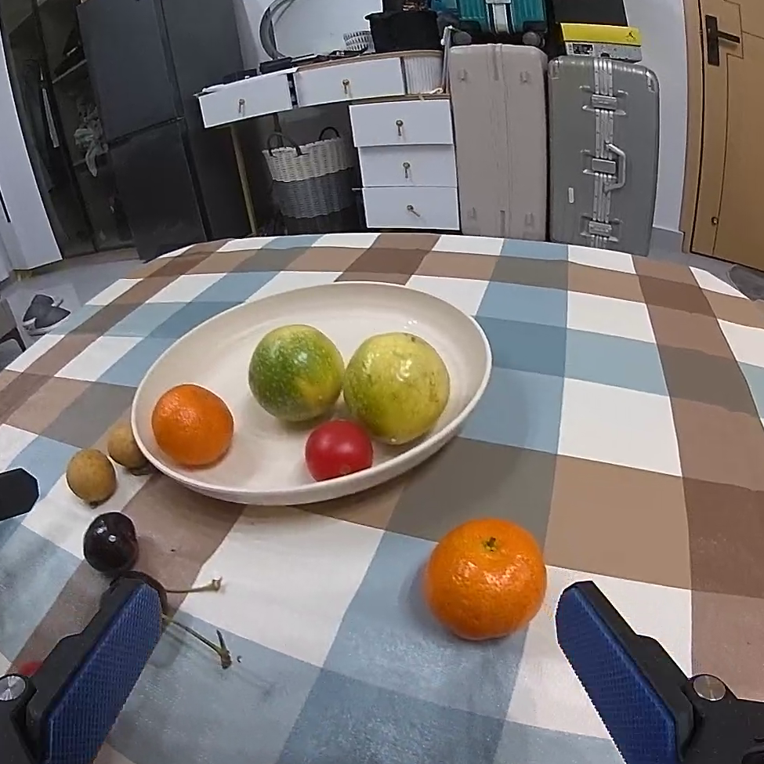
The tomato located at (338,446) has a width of three centimetres.
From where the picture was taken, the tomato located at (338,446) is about twenty-one centimetres away.
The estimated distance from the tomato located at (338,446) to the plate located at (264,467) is five centimetres.
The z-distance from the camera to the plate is twenty-five centimetres.
